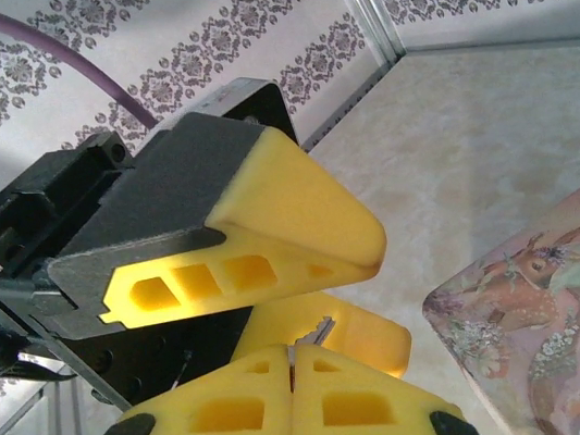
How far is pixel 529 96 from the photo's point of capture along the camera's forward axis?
18.46 inches

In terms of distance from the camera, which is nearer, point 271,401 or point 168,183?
point 271,401

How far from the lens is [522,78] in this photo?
1.628 ft

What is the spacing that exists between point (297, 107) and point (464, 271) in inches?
20.64

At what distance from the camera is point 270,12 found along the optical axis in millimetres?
662

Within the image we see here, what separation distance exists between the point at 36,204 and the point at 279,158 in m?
0.07

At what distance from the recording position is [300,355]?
0.279ft

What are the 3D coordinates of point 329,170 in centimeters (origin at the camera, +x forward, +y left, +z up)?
(60.5, -5.5, 6.7)

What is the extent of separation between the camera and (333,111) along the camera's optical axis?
765 mm

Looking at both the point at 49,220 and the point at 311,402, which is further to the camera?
the point at 49,220

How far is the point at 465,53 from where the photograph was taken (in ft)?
1.98

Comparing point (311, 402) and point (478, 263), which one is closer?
point (311, 402)

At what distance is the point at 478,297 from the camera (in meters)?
0.25

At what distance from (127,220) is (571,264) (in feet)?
0.76

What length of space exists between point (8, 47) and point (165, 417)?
0.61 m

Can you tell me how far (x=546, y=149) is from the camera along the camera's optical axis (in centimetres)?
40.4

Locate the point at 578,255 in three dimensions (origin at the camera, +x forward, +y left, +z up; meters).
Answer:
(0.229, -0.154, -0.020)

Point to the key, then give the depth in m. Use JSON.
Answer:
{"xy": [318, 331], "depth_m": 0.133}
